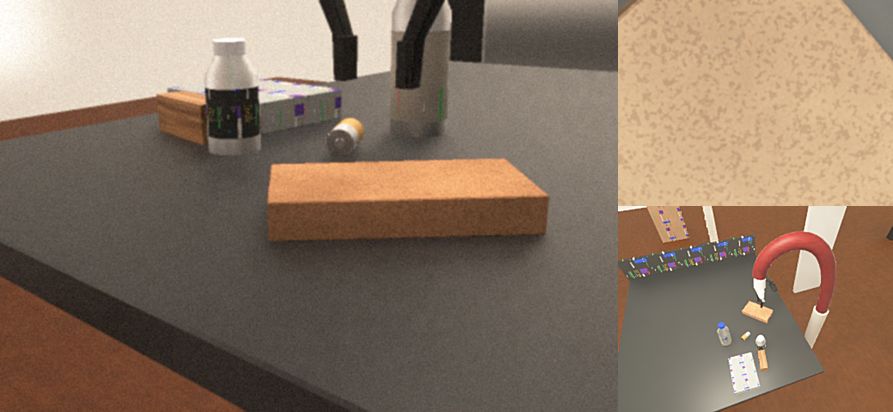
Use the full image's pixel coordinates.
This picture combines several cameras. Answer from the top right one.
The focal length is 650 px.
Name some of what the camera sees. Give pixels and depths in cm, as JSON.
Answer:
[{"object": "box", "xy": [670, 153], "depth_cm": 17.6}]

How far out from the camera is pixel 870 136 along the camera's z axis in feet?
0.600

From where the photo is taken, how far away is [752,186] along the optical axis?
0.182 meters

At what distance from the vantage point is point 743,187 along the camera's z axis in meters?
0.182

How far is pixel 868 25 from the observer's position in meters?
0.200
